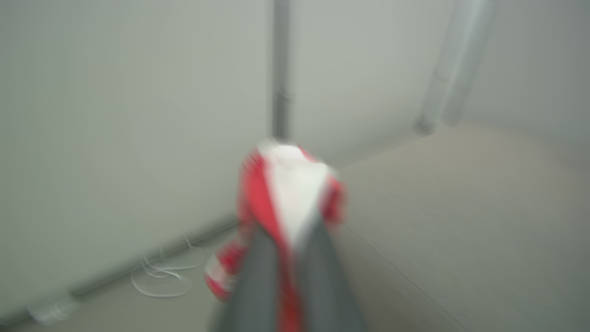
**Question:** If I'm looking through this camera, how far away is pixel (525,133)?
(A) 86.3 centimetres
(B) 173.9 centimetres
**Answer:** A

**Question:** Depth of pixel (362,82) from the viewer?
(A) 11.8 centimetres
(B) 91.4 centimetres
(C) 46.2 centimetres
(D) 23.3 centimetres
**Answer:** B

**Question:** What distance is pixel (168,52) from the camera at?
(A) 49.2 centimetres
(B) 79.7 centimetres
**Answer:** A

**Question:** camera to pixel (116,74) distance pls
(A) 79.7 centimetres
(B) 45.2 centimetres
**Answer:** B

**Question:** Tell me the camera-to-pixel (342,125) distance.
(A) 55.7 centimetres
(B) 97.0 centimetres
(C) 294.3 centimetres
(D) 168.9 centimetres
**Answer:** B

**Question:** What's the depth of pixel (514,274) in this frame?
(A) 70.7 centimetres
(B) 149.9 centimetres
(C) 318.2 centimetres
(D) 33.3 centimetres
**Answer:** D

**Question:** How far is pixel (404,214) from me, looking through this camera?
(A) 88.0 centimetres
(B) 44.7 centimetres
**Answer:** B

